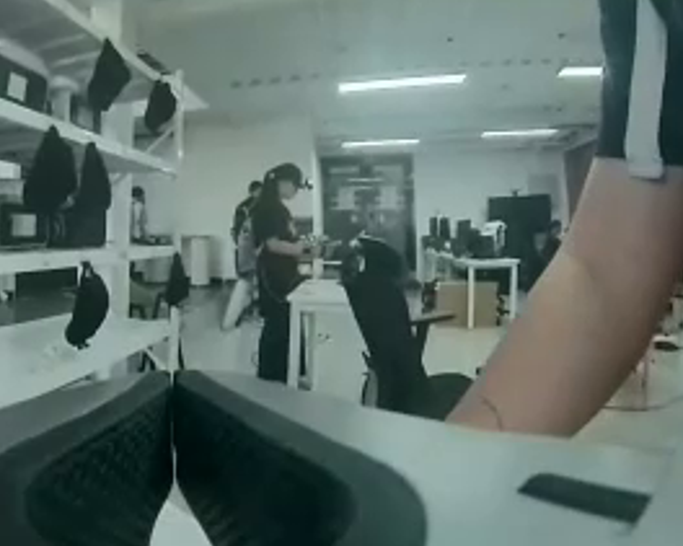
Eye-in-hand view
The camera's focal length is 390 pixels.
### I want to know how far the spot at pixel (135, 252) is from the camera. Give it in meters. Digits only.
1.555

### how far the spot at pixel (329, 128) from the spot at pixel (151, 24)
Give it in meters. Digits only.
3.243

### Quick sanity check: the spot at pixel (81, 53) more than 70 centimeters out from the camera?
yes

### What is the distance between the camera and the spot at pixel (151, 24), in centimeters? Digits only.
264.2

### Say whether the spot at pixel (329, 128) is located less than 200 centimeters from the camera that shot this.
no

